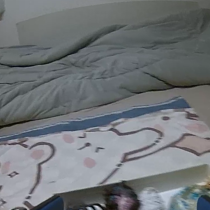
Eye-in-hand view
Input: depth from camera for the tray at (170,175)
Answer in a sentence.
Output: The camera sees the tray at (170,175) at a depth of 36.1 centimeters.
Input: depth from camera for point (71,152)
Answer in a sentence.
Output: The camera sees point (71,152) at a depth of 54.9 centimeters.
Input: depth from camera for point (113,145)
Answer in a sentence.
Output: The camera sees point (113,145) at a depth of 54.6 centimeters.
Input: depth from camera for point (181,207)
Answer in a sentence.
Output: The camera sees point (181,207) at a depth of 29.3 centimeters.
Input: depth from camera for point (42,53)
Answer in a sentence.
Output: The camera sees point (42,53) at a depth of 108.2 centimeters.
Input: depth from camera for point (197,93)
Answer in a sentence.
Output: The camera sees point (197,93) at a depth of 76.1 centimeters.
